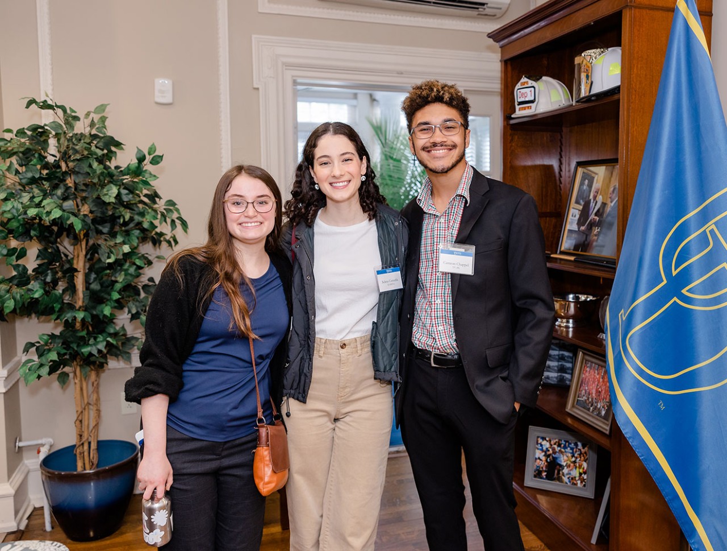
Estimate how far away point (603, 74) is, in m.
2.113
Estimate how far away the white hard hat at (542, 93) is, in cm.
250.6
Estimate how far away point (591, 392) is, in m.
2.383
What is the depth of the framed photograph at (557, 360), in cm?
270.7
